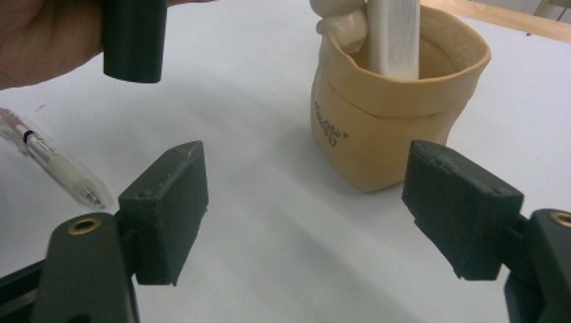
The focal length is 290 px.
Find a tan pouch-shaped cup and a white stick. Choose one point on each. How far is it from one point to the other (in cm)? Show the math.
Tan pouch-shaped cup: pixel (375, 111), depth ≈ 12.3 cm
White stick: pixel (393, 15), depth ≈ 13.6 cm
Offset in the image plane ≈ 4.9 cm
Depth offset = 13.6 - 12.3 = 1.3 cm
Total distance = √(offset in the image plane² + depth offset²) = √(4.9² + 1.3²) = 5.1 cm
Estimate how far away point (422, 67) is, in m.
0.165
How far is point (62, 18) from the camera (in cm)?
13.3
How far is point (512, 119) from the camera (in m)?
0.204
